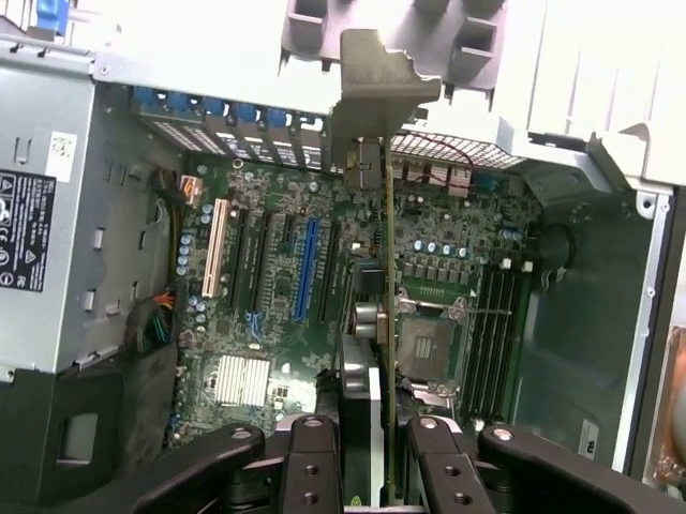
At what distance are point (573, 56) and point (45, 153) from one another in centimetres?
45.1

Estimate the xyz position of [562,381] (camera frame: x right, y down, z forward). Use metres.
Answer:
(0.168, 0.091, 0.319)

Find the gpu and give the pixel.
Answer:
(386, 311)

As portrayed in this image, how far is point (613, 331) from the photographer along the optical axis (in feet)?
0.861

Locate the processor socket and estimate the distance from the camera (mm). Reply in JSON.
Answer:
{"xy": [429, 343], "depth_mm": 385}

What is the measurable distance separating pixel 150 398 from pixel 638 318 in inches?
12.88

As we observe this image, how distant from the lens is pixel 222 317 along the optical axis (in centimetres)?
37.8

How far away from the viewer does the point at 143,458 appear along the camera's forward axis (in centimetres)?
31.6

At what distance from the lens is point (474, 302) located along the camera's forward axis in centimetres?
38.7

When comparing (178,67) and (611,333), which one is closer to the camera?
(178,67)

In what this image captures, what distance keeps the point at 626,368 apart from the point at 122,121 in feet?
1.112

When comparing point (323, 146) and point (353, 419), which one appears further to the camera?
point (323, 146)

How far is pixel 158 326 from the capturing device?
340 mm

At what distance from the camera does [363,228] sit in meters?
0.382

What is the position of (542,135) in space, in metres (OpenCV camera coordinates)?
(0.121, -0.076, 0.252)

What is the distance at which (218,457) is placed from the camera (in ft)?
0.294

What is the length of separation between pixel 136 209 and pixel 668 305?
1.137 ft

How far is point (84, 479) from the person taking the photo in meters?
0.251

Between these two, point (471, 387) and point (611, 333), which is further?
point (471, 387)

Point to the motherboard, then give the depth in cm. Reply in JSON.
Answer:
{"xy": [280, 322], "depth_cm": 38.0}
